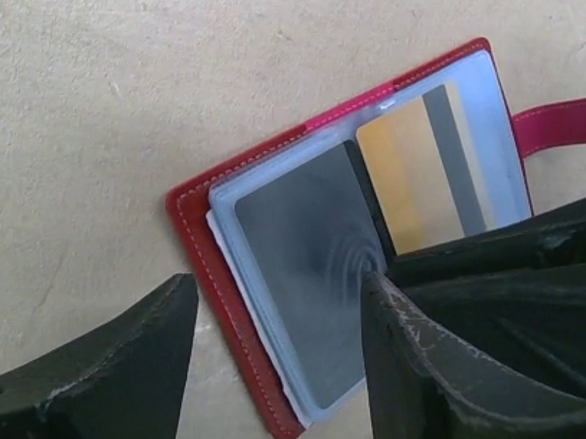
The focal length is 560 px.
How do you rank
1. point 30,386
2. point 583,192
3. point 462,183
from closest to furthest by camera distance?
point 30,386 < point 462,183 < point 583,192

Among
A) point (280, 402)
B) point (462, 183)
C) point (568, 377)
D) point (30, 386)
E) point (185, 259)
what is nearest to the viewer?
point (30, 386)

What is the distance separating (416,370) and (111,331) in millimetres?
54

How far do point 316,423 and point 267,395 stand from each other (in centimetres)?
3.0

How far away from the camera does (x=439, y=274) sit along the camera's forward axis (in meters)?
0.176

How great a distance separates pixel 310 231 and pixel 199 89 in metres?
0.061

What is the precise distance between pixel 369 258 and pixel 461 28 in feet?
0.358

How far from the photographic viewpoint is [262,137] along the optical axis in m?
0.195

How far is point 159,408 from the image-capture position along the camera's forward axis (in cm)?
10.9

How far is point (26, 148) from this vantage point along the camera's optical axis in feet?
0.520

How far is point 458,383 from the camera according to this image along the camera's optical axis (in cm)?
7.8

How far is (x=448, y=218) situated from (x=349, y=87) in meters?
0.068

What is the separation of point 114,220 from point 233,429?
0.285ft

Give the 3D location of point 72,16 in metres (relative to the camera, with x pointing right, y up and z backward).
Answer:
(-0.064, 0.059, -0.160)

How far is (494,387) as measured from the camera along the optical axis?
75 millimetres

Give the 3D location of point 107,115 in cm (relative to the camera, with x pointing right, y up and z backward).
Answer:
(-5.6, 3.1, -16.8)

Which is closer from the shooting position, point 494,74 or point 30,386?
point 30,386

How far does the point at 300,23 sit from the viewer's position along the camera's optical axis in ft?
0.646

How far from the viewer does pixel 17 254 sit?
0.161m

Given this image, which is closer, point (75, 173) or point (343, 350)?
point (75, 173)

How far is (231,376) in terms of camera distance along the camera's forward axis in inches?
7.88

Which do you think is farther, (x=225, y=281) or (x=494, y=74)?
(x=494, y=74)

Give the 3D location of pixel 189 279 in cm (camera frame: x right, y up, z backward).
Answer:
(-2.5, -1.5, -14.0)
